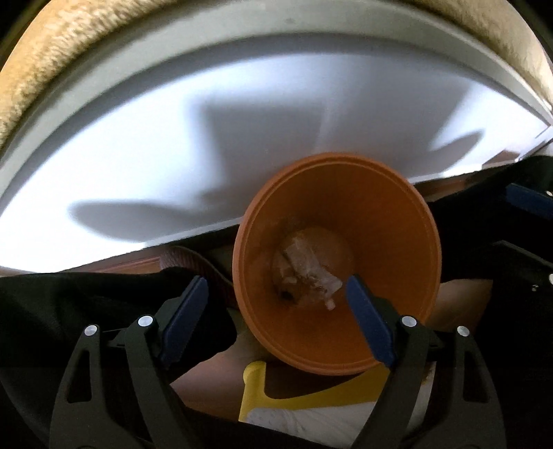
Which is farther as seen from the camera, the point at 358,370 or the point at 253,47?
the point at 358,370

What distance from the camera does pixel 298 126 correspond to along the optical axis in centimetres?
17.1

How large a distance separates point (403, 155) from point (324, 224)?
0.204 metres

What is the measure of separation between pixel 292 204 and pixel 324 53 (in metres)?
0.226

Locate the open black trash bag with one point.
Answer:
(86,304)

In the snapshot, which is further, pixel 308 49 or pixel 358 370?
pixel 358 370

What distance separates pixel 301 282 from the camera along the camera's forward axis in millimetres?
399

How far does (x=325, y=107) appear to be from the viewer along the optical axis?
15.2 centimetres

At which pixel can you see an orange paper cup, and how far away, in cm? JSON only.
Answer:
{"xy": [380, 221], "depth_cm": 30.2}

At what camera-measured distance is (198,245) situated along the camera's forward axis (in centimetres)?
41.9

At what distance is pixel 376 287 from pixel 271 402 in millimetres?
254

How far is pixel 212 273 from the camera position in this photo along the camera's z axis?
411 mm

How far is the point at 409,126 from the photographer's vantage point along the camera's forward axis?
193mm

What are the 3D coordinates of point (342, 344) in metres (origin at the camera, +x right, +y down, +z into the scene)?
(0.086, 0.162, 0.244)

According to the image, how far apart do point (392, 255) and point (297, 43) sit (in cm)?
30.7

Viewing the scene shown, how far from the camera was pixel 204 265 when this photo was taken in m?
0.407

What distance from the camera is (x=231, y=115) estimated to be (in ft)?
0.453

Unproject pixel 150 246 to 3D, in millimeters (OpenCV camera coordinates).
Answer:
(-264, 47, 384)

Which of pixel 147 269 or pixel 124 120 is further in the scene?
pixel 147 269
